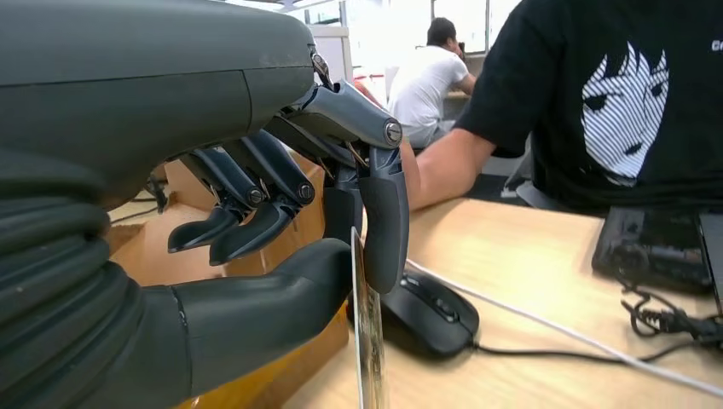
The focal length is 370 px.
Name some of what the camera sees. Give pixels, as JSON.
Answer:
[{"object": "thin card", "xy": [368, 346]}]

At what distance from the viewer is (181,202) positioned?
1.092 feet

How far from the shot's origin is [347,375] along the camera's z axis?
0.260 m

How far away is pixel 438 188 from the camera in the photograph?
0.525 m
